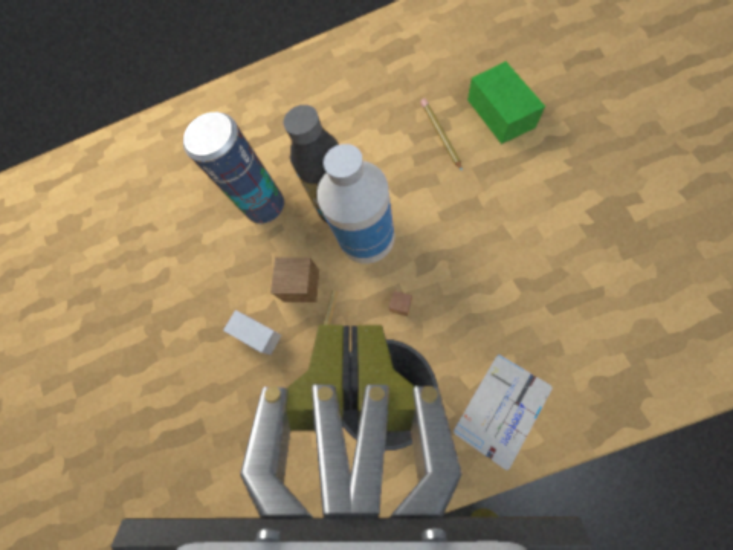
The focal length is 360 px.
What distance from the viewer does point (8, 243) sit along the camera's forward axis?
18.85 inches

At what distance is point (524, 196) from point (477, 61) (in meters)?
0.20

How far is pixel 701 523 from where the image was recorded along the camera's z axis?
3.189 ft

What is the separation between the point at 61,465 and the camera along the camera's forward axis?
1.221 ft

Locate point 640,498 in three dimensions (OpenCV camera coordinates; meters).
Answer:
(0.731, 0.601, 1.002)

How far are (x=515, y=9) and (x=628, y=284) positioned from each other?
0.39m

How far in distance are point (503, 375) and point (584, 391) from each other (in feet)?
0.23

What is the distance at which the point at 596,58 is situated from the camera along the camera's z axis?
1.475 feet

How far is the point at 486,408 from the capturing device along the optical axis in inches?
13.41

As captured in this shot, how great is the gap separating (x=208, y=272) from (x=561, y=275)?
390mm

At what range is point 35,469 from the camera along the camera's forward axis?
14.72 inches

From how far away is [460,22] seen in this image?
497 millimetres

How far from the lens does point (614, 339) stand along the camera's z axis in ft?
1.14

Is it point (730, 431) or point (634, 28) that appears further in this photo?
point (730, 431)

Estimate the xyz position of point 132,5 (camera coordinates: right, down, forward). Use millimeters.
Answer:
(-1353, -1547, 1998)
